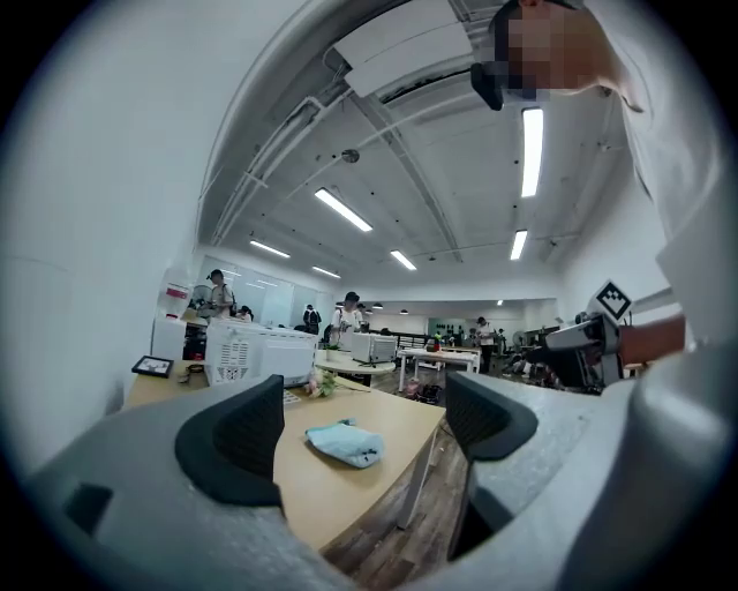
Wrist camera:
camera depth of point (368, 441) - 0.34m
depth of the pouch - 0.33m
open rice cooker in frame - No
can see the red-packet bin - No
